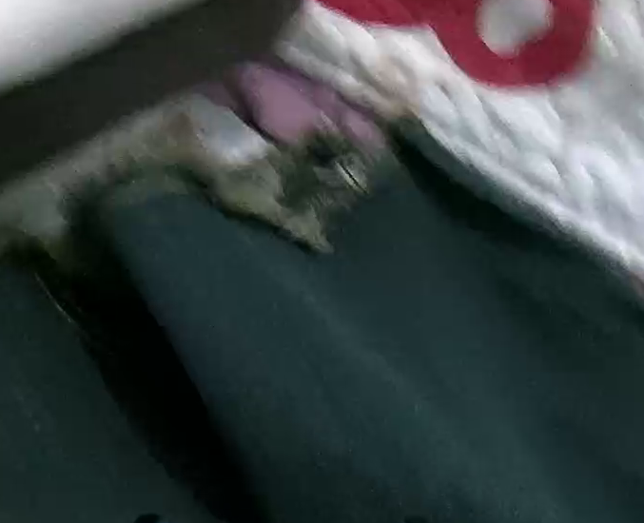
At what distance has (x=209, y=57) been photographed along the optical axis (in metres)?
0.28

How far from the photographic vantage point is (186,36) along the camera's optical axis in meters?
0.26

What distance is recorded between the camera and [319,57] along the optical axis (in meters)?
0.36

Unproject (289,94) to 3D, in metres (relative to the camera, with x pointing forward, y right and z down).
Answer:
(0.371, -0.016, -0.088)

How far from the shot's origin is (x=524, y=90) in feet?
1.08

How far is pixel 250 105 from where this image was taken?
14.67 inches

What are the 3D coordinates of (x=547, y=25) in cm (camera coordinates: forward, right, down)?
(31.4, 10.5, -11.3)

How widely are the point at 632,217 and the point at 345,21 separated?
6.72 inches

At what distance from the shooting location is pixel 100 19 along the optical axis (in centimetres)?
18.8

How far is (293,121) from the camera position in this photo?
368 mm

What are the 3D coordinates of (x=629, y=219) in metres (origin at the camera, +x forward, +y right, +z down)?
(0.317, 0.144, -0.024)

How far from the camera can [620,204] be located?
318mm

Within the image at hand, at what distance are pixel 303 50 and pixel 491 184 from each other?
0.12 m

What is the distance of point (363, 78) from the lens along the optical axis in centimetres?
35.8
